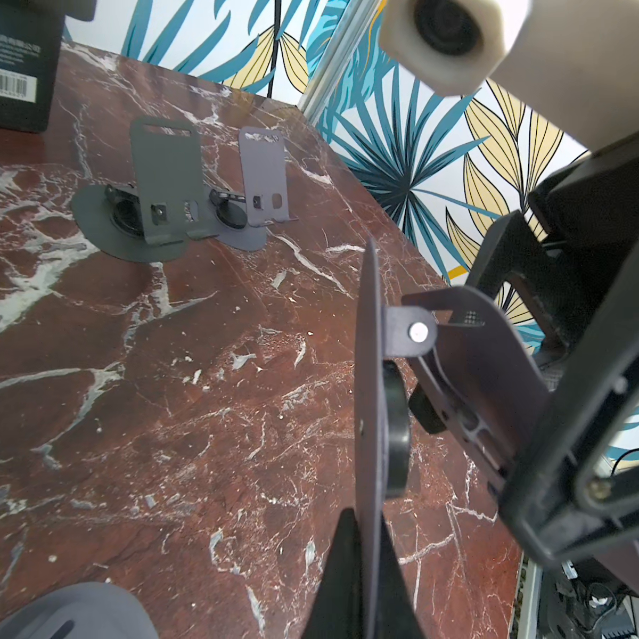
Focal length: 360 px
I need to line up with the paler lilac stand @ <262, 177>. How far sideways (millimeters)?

left by 93 millimeters

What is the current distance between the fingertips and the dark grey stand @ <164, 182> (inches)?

about 10.6 inches

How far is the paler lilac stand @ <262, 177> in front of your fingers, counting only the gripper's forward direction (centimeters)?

about 30.6 centimeters

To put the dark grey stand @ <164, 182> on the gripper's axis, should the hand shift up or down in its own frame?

up

